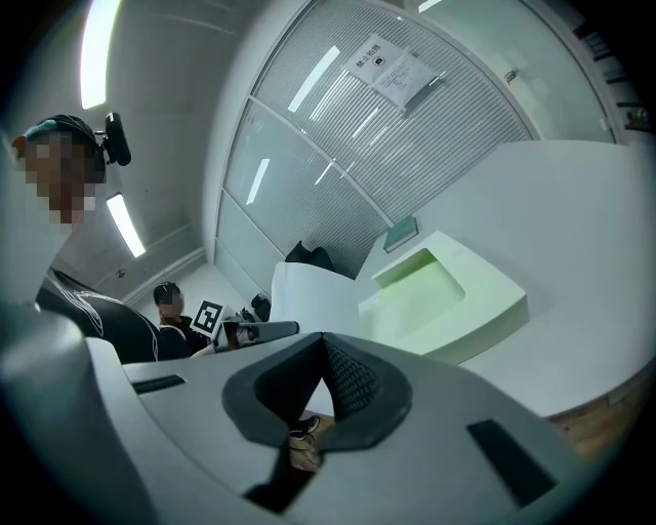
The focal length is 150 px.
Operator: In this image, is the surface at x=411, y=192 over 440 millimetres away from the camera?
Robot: yes
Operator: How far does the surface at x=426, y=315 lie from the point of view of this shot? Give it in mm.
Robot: approx. 269 millimetres
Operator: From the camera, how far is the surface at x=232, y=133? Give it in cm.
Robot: approx. 116.1 centimetres
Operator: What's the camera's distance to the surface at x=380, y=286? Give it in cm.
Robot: approx. 48.9 centimetres
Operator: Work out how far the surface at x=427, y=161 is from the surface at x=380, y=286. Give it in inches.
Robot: approx. 32.2 inches
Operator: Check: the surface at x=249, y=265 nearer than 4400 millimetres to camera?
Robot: yes
